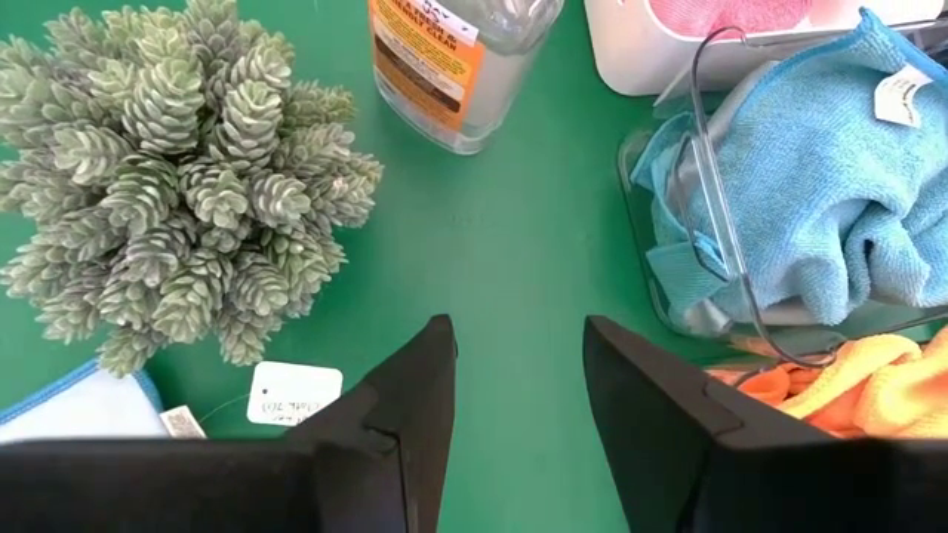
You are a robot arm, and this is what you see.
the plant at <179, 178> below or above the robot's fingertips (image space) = above
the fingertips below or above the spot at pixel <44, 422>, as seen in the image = above
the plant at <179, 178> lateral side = left
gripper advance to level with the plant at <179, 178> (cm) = 7
